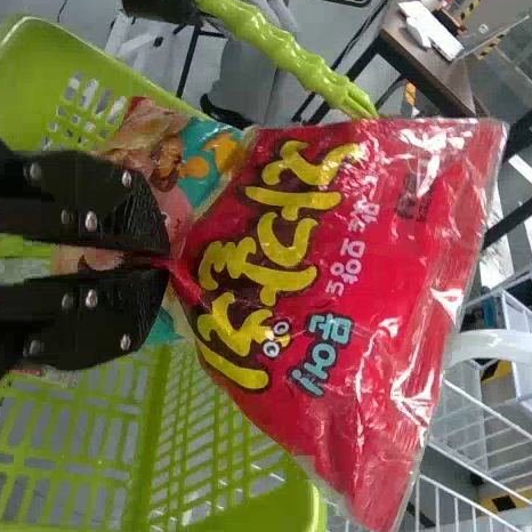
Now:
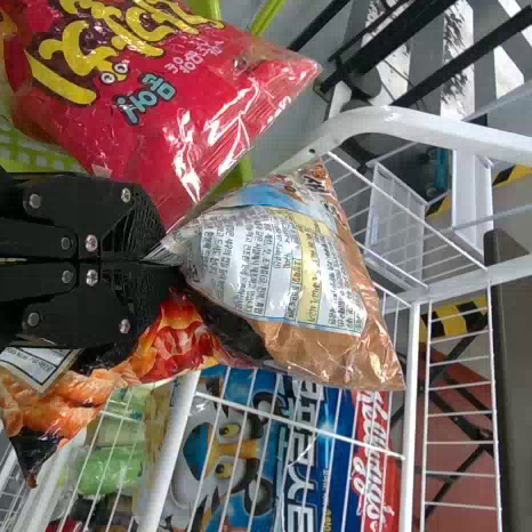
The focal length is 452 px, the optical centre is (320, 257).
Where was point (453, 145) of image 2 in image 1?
out of view
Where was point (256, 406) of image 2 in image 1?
out of view
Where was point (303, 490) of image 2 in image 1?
out of view
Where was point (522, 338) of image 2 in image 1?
out of view
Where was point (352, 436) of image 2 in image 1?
out of view
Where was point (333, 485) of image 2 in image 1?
out of view
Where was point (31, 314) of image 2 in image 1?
on the gripper
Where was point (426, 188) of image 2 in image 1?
hidden
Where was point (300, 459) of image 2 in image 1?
out of view
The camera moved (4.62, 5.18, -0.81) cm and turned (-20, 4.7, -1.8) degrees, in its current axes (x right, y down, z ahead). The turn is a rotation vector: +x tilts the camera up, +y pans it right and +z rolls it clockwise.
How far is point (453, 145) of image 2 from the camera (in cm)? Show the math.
In image 1: out of view, so can't triangulate
Depth ≈ 31.8 cm
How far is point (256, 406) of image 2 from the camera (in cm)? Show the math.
In image 1: out of view, so can't triangulate
Depth ≈ 47.1 cm
